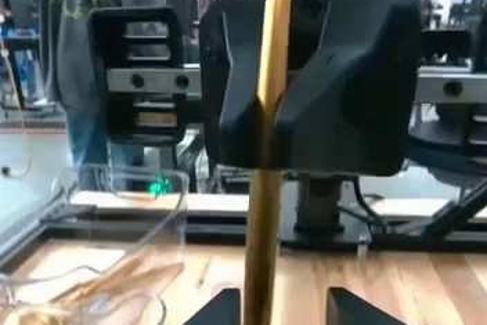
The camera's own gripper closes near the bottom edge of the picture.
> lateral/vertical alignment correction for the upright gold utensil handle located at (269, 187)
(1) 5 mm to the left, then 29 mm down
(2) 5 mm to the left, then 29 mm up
2
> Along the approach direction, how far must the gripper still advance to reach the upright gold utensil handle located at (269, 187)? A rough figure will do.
7 mm
